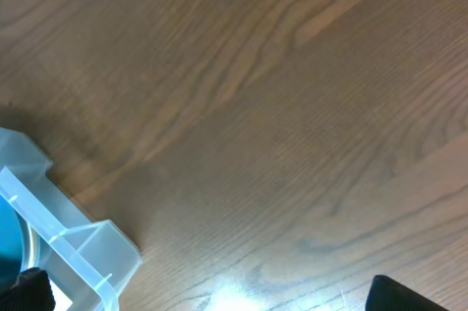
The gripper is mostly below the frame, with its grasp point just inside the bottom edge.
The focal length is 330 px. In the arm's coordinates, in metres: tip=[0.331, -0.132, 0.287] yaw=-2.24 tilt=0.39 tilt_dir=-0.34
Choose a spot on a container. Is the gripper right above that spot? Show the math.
Container: pixel (89, 256)
Where the gripper would land: (240, 194)
Offset right in the image ≈ -0.142 m
Offset up in the image ≈ -0.054 m
Image right, in the arm's axes = (cos(yaw), sin(yaw)) = (cos(-2.24), sin(-2.24)) = (-0.620, -0.784)
Image up, in the arm's axes = (-sin(yaw), cos(yaw)) = (0.784, -0.620)
Move = offset right × image right + offset up × image up = -0.142 × (-0.620, -0.784) + (-0.054) × (0.784, -0.620) = (0.046, 0.145) m
New position = tip + move = (0.331, -0.132) + (0.046, 0.145) = (0.377, 0.013) m
Length of the move = √(0.046² + 0.145²) = 0.152 m
Lined up (within 0.02 m)? 0.152 ≥ 0.02, so no
